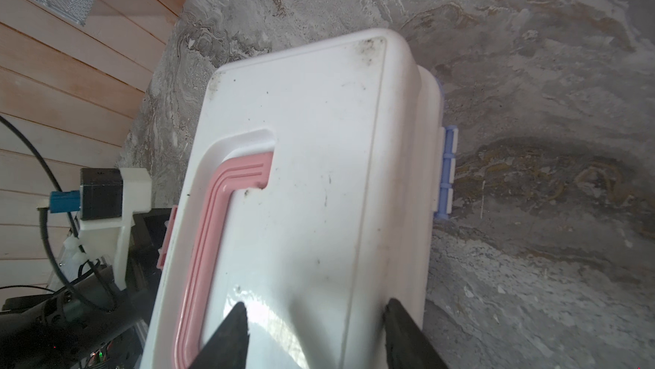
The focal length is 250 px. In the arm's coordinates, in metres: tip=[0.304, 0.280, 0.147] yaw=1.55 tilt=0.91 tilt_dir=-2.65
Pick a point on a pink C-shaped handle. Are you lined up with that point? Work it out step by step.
Pink C-shaped handle: at (242, 173)
Spot straight below the gripper: (315, 312)
Error right in the image: about -0.048 m
Error up in the image: about 0.063 m
Image right, in the arm's axes = (cos(yaw), sin(yaw)) = (cos(1.55), sin(1.55)) = (0.021, 1.000)
Image up, in the arm's axes = (-sin(yaw), cos(yaw)) = (-1.000, 0.021)
Move = error right * image right + error up * image up = -0.048 * (0.021, 1.000) + 0.063 * (-1.000, 0.021) = (-0.064, -0.047) m
Goal = tip + move = (0.304, 0.280) + (-0.064, -0.047) = (0.240, 0.233) m
Distance to move = sqrt((-0.064)^2 + (-0.047)^2) = 0.079 m
Lined up (within 0.02 m)? 0.079 >= 0.02, so no
